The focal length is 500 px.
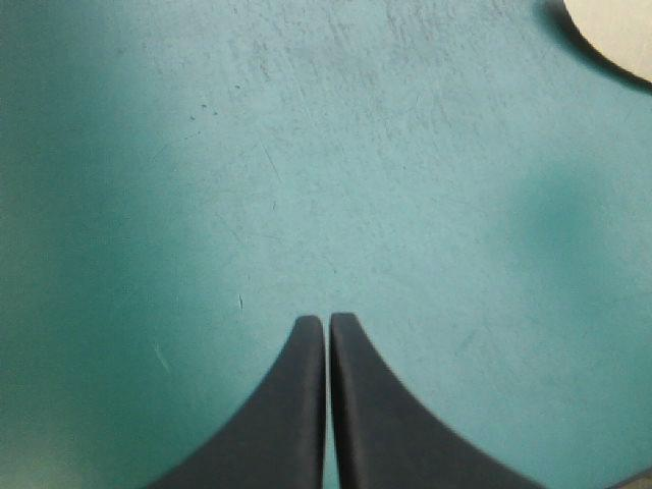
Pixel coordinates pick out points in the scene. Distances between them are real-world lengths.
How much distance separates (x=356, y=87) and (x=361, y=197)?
0.306 feet

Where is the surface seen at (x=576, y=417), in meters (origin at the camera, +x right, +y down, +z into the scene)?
(0.154, 0.120, 0.308)

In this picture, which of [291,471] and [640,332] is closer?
[291,471]

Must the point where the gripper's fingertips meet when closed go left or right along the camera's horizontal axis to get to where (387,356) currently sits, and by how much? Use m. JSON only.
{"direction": "right", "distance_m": 0.039}

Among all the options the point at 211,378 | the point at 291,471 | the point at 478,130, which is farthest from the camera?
the point at 478,130

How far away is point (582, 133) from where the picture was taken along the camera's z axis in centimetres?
39.2

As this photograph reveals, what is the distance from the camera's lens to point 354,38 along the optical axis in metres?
0.405

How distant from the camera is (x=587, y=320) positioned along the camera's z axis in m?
0.334

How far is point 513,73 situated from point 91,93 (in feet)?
1.059

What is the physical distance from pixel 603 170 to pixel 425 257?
0.160m

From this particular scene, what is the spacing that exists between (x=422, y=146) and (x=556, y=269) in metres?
0.126

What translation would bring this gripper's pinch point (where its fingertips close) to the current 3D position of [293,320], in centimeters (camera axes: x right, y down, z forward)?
(-1.9, 3.1, 19.3)

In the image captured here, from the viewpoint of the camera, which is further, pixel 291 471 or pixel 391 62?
pixel 391 62

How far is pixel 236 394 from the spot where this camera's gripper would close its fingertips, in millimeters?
194

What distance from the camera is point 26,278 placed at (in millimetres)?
307

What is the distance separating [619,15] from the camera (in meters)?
0.426

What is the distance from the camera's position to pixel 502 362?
317 millimetres

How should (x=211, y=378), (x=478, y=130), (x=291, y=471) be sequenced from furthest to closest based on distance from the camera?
(x=478, y=130), (x=211, y=378), (x=291, y=471)

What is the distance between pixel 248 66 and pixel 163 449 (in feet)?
0.874

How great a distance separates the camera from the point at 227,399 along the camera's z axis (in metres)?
0.292

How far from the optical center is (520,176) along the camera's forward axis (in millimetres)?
371

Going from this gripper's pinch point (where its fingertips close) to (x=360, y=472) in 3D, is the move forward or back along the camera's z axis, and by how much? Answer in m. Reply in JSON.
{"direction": "back", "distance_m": 0.059}

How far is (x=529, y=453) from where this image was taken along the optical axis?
0.976 feet

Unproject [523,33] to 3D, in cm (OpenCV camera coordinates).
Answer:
(16.8, -15.7, 42.6)

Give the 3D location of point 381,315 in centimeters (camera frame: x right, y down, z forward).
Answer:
(3.8, 6.1, 32.0)
